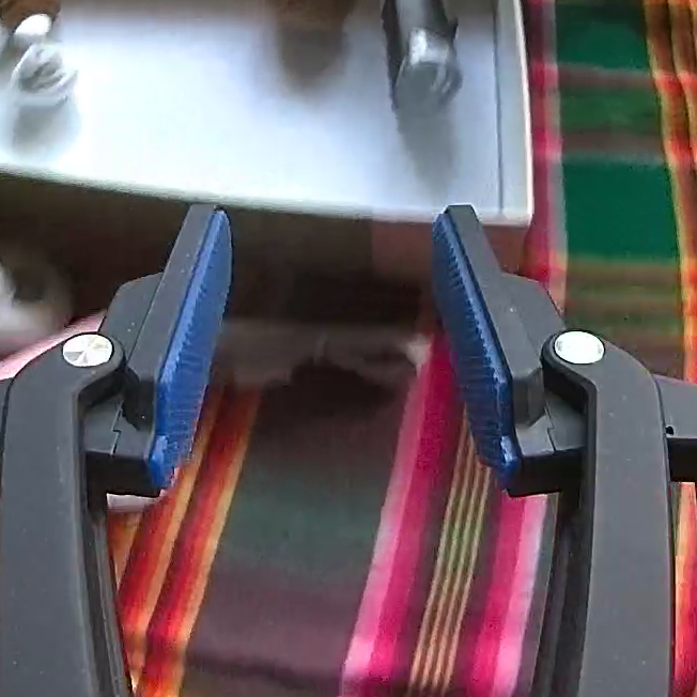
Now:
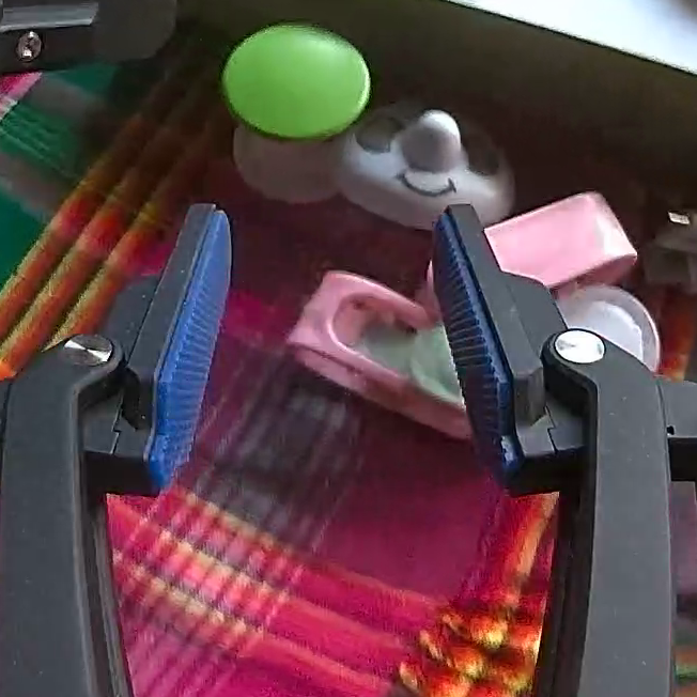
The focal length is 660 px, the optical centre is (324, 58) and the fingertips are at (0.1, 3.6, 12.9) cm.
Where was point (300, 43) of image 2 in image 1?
out of view
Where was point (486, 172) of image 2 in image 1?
[32, 299]
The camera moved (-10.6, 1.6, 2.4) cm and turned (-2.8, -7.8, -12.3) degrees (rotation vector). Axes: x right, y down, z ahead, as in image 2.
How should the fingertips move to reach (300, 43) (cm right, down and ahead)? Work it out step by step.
Same point in image 1: out of view, so can't triangulate
Depth by eye ≈ 15.4 cm
Right of the camera = (x - centre x) × depth / focal length = (300 - 324) × 15.4 / 660 = -0.6 cm
Down from the camera = (y - centre y) × depth / focal length = (43 - 58) × 15.4 / 660 = -0.3 cm
From the fingertips = (right, down, depth) - fingertips = (-0.6, -0.3, 15.4) - (0.1, 3.6, 12.9) = (-0.7, -3.9, 2.5) cm
Is that point where the fingertips would close? no
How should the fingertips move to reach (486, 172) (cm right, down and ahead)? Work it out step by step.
Same point in image 1: (32, 299)
Lens distortion: too large to triangulate
Depth by eye ≈ 14.5 cm
Right of the camera ≈ 3.7 cm
Down from the camera ≈ 2.6 cm
From the fingertips = (right, down, depth) - fingertips = (3.7, 2.6, 14.5) - (0.1, 3.6, 12.9) = (3.6, -1.0, 1.6) cm
Is that point where the fingertips would close? no
